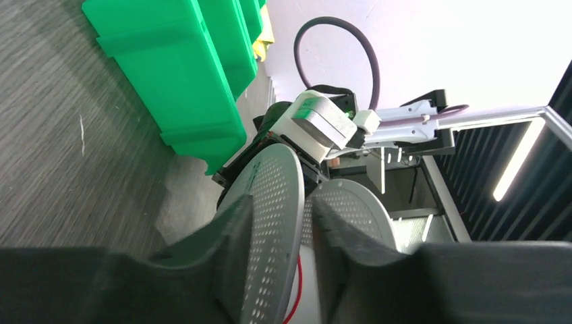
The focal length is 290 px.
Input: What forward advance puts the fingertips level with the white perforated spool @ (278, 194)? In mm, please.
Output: 11 millimetres
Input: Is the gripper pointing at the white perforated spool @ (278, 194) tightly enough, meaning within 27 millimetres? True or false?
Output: true
